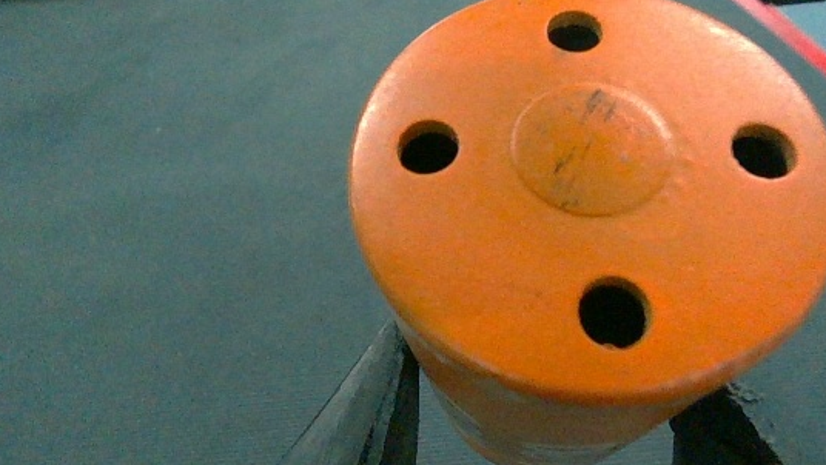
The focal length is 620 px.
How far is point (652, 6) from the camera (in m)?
0.071
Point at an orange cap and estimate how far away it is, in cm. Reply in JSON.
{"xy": [600, 200], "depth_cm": 6.2}
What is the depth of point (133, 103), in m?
0.609
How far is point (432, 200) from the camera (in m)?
0.063
